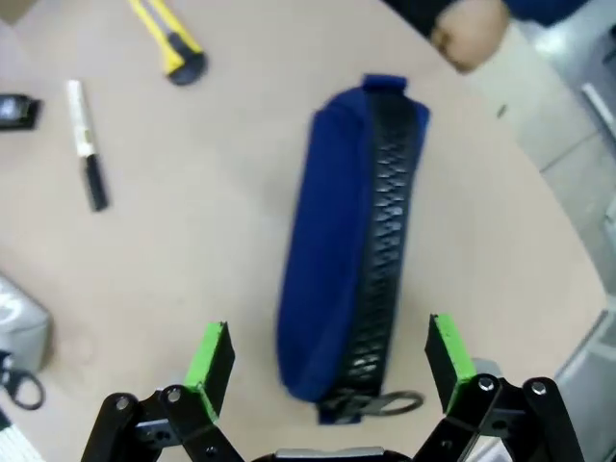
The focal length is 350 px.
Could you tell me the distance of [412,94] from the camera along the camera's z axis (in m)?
0.27

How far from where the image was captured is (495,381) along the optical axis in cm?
8.8

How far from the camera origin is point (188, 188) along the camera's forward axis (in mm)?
267

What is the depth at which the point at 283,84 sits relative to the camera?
271 mm

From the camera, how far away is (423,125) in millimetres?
201

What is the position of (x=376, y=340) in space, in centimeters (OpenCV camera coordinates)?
(3.7, 5.5, 18.0)

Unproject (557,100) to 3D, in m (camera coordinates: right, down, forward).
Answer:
(1.085, -0.599, 1.162)

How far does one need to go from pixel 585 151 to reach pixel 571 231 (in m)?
1.37

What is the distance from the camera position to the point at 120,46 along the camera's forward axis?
10.52 inches

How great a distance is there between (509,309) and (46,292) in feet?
1.40

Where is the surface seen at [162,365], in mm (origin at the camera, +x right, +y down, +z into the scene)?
(-123, 107, 265)

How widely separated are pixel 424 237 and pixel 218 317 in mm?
177

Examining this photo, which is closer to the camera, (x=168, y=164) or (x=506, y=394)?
(x=506, y=394)

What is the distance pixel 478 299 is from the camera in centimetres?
27.2

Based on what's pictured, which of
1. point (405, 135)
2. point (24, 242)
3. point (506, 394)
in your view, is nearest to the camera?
point (506, 394)

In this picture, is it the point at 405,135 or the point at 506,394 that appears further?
the point at 405,135

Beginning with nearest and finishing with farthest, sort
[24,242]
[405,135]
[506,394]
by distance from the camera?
[506,394], [405,135], [24,242]

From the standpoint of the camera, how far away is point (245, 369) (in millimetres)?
267

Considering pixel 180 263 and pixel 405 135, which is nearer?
pixel 405 135

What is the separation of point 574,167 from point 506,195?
133.4 centimetres

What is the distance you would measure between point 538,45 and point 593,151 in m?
0.54

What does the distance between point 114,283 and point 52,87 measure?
21.5 cm

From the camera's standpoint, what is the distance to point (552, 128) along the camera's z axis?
115.9 centimetres
